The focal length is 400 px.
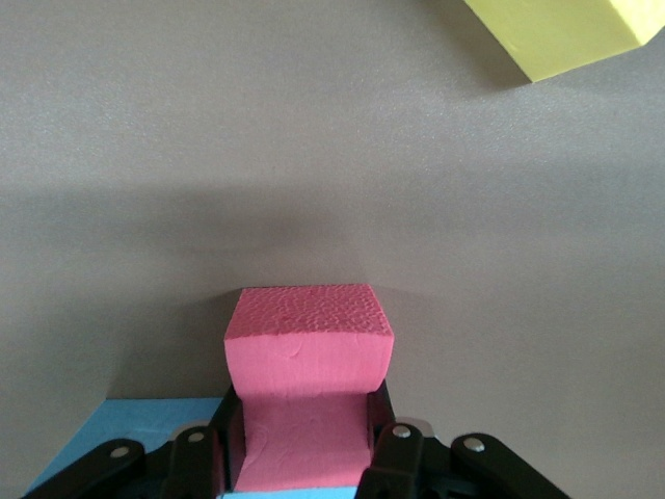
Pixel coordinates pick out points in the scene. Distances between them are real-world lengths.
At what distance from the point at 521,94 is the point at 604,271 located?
96 millimetres

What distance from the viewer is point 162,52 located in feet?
0.547

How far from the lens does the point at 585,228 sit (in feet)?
0.624

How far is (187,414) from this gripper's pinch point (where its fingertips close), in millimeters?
67

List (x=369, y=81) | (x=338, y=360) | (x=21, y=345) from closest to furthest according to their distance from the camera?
(x=338, y=360) → (x=369, y=81) → (x=21, y=345)

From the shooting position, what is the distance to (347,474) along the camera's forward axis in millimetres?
139

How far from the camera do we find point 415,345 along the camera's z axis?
20.0 centimetres

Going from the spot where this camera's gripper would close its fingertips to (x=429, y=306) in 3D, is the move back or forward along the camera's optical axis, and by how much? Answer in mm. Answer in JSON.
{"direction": "forward", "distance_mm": 32}

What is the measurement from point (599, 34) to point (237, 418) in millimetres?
168

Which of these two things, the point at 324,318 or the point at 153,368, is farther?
the point at 153,368

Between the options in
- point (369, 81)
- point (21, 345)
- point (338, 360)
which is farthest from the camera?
point (21, 345)

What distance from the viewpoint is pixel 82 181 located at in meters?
0.177

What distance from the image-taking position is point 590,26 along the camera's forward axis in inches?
4.88

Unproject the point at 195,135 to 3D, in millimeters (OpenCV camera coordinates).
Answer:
(-61, -50, 175)

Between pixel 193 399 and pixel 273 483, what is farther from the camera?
pixel 193 399

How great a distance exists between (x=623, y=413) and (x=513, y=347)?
0.246 ft

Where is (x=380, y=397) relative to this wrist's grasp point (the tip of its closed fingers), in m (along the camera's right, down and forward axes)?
(0.027, -0.009, -0.024)

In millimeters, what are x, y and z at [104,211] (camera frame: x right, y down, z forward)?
(-104, -18, 180)

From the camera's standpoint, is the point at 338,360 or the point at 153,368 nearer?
the point at 338,360

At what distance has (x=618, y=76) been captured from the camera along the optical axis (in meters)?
0.176

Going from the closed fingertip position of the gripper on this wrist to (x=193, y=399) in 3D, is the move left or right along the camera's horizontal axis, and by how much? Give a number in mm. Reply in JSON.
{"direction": "left", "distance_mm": 60}

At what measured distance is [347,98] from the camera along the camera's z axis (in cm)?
17.3

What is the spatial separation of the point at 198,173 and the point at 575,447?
0.241m

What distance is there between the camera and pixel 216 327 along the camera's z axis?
7.65 inches

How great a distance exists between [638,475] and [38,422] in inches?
12.66

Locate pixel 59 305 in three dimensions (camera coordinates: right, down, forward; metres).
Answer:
(-0.131, 0.026, 0.189)

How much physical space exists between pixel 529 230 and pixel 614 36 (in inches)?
3.50
